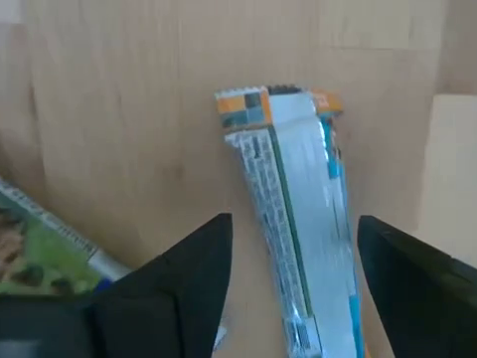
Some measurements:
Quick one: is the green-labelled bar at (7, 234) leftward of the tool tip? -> Yes
